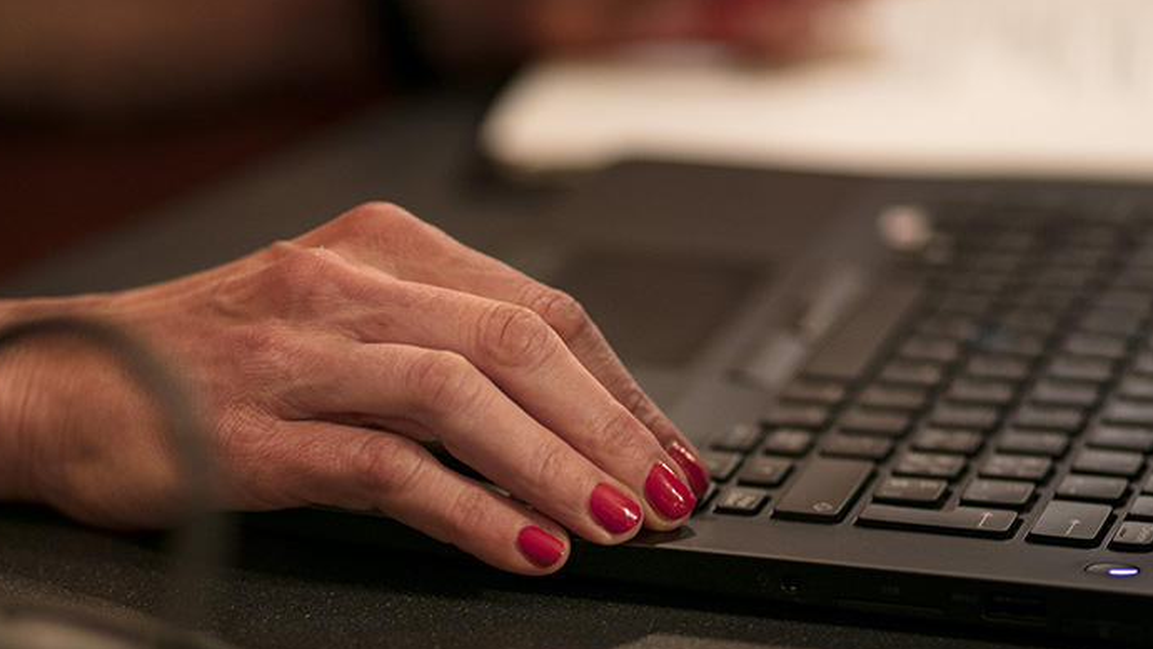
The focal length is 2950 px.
Question: How far is the keyboard key at (941, 519) from where the picture was taken?
Answer: 0.646 meters

Question: How far is the spot at (1037, 262) from where the picture was taken?
Answer: 0.820 meters

Question: How far is the spot at (718, 504) from where the picture was taken?
Answer: 0.665 meters

Question: How far is the spot at (35, 629) from where the picture was taken?
Answer: 0.554 meters

